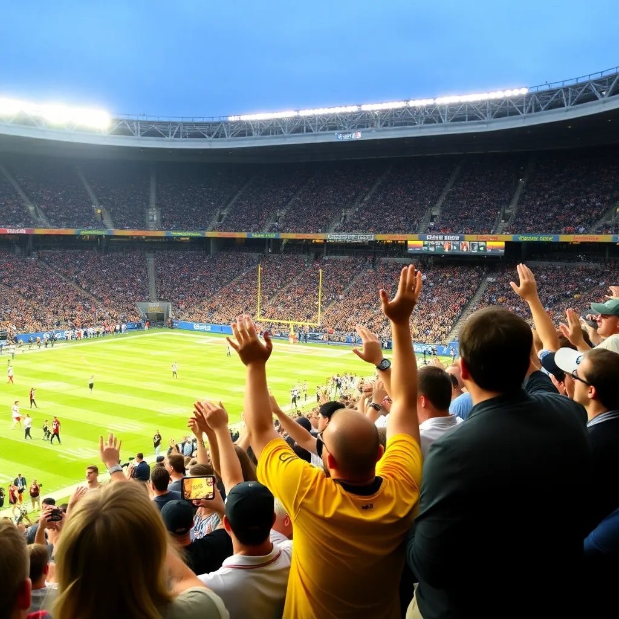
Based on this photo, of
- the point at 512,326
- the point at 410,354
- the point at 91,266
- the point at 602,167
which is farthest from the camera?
the point at 91,266

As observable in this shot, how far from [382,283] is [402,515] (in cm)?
5198

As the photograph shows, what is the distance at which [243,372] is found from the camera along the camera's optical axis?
1496 inches

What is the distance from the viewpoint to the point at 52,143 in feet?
200

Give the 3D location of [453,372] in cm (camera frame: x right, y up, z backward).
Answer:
(201, -87, -799)

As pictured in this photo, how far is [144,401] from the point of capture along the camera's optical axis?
29.9 m

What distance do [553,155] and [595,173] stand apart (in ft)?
15.3

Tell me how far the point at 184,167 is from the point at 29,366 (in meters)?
40.3

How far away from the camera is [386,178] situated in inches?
2463

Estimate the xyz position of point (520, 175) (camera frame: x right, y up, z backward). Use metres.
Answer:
(20.30, 12.87, -55.00)

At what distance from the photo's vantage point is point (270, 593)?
10.3 feet

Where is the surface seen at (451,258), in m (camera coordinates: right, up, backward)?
(13.63, 4.89, -54.81)

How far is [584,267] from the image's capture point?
1866 inches

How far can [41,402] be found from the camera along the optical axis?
2891 cm

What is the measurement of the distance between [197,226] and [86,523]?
67.0 m

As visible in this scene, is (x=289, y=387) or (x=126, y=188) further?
(x=126, y=188)

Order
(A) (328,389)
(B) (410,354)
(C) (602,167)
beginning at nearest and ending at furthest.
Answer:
1. (B) (410,354)
2. (A) (328,389)
3. (C) (602,167)

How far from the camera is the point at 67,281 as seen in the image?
194ft

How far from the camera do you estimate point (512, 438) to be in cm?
251

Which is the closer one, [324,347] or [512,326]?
[512,326]

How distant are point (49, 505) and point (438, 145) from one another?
55.5m

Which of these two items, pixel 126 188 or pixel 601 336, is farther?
pixel 126 188

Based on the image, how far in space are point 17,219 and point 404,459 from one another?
64.7 metres
